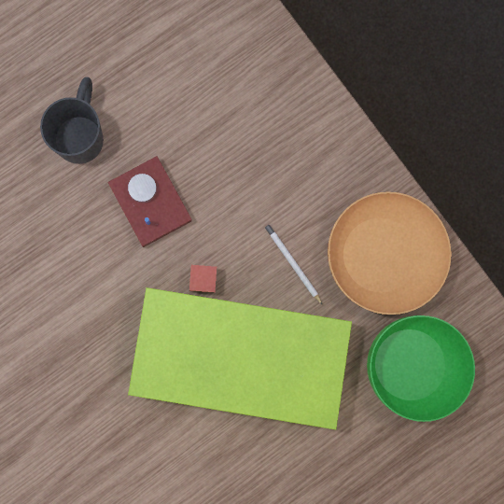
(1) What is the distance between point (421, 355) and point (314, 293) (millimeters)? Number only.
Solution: 155
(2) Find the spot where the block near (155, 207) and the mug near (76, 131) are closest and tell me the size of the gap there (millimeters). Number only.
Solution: 38
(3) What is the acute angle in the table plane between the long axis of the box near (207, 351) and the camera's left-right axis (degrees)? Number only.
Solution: 9
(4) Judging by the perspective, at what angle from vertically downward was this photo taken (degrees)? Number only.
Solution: 7
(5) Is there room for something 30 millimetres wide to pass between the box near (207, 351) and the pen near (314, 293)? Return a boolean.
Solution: False
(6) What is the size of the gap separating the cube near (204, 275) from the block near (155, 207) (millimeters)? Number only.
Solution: 50
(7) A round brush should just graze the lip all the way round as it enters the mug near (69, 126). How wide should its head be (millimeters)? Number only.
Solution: 67
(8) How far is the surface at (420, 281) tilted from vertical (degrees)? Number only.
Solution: 47
